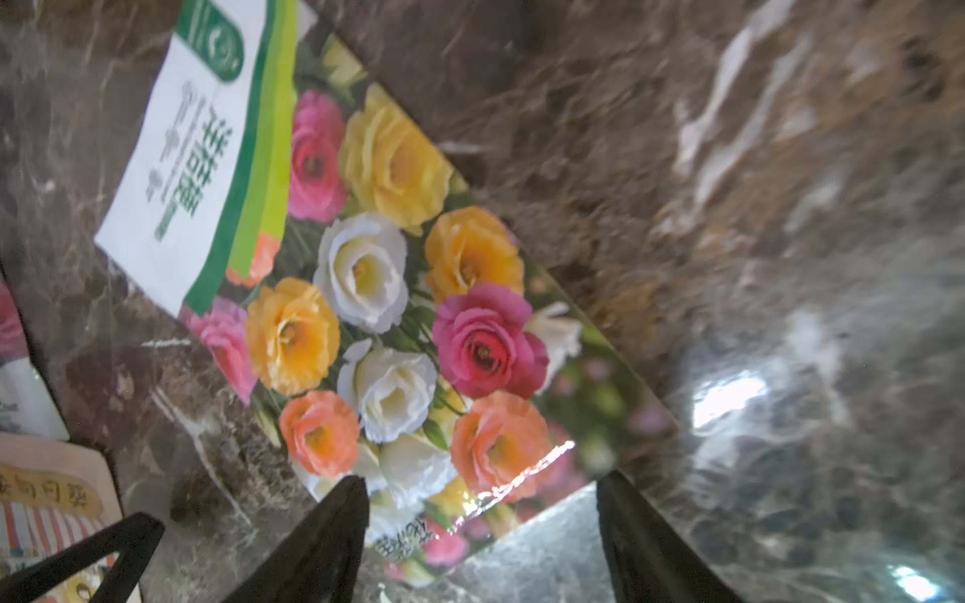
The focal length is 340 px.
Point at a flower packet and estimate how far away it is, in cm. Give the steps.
Location: (410, 359)
Edges: (158, 77), (542, 510)
Apparent size = √((542 - 158)² + (510 - 77)²) = 579 px
Actual size ≈ 18.0 cm
Depth = focal length · actual size / apparent size = 340 · 18.0 / 579 = 10.6 cm
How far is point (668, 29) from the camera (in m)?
0.07
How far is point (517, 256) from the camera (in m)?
0.09
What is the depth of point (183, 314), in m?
0.13
